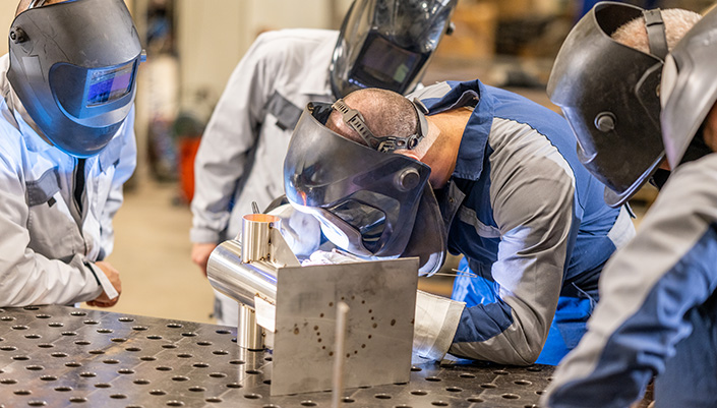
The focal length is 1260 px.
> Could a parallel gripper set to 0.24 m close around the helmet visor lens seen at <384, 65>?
yep
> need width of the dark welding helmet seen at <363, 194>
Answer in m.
0.24 m
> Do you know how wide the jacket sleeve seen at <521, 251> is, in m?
0.17 m
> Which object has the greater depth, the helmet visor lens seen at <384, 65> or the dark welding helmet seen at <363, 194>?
the helmet visor lens
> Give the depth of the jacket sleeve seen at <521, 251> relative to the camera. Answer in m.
1.94 m
